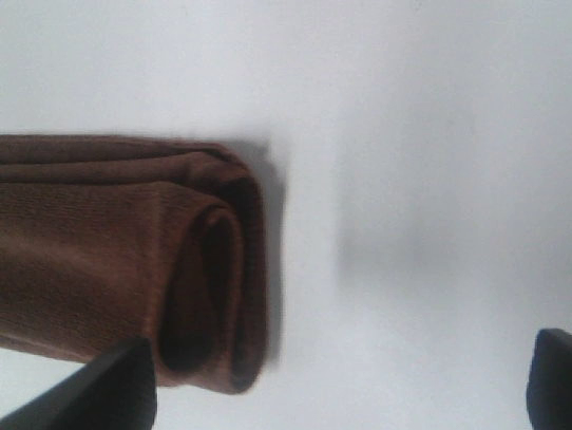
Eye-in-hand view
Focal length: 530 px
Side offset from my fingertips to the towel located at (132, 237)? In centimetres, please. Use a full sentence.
Seen from the wrist camera, the towel located at (132, 237) is offset from the fingertips by 7.3 centimetres left.
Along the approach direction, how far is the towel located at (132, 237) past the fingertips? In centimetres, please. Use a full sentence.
The along-axis distance from the fingertips to the towel located at (132, 237) works out to 7.9 centimetres.
